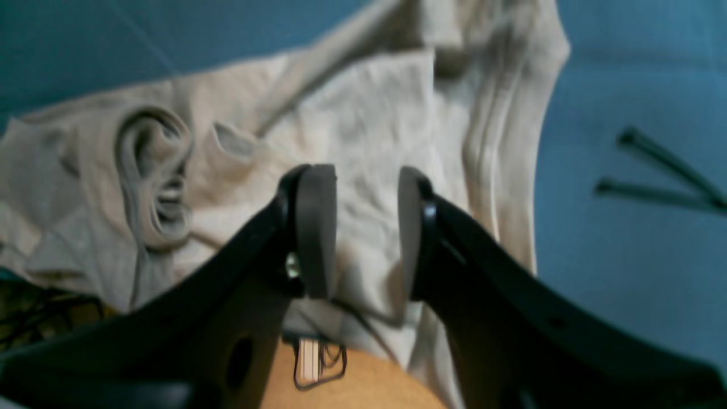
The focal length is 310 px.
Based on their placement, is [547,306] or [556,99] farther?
[556,99]

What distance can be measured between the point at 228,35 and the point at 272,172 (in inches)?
4.62

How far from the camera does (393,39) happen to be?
170mm

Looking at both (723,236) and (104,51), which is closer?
(723,236)

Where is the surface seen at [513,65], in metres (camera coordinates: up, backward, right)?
(0.072, -0.161, 0.077)

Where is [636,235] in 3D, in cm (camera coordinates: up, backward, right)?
(-1.6, -16.2, 14.2)

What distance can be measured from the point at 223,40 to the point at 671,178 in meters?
0.29

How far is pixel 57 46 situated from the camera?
0.28m

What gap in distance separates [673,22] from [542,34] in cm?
6.5

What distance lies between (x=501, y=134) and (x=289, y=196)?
12.9 centimetres

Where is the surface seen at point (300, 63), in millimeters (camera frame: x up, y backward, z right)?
(79, -173, -36)

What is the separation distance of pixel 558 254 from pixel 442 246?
127mm

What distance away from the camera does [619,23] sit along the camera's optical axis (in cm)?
15.9

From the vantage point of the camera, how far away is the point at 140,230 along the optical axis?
207 millimetres

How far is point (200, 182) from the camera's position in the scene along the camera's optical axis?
19.4 cm

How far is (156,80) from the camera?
24.5cm

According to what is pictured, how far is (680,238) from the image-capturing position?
0.16 meters

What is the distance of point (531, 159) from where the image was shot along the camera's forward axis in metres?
0.16

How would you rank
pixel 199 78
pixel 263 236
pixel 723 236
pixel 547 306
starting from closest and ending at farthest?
pixel 547 306
pixel 263 236
pixel 723 236
pixel 199 78

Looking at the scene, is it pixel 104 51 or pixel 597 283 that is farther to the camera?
pixel 104 51

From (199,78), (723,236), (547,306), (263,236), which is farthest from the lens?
(199,78)

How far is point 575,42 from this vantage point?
16.5 centimetres

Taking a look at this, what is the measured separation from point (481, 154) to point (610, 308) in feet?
0.35
